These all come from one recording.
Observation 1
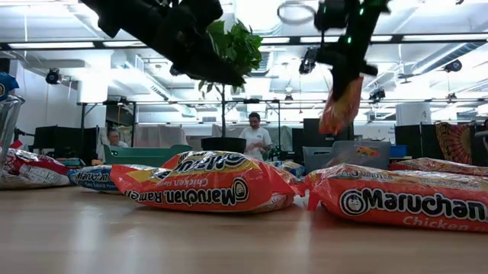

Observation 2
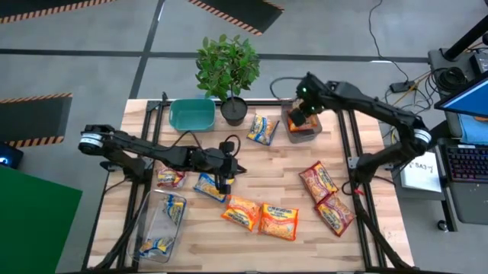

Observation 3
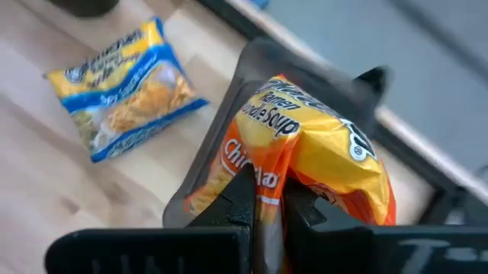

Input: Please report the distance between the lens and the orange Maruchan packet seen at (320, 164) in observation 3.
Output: 8.9 centimeters.
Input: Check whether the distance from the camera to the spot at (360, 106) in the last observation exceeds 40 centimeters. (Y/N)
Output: N.
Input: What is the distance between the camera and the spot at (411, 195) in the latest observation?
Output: 30.4 centimeters.
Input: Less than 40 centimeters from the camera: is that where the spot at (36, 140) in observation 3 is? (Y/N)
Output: Y.
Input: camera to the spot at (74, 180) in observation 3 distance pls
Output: 27.4 centimeters.
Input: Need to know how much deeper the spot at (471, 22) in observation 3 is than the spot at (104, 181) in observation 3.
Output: 93.9 centimeters.
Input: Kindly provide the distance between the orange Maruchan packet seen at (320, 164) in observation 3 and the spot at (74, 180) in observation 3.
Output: 28.6 centimeters.
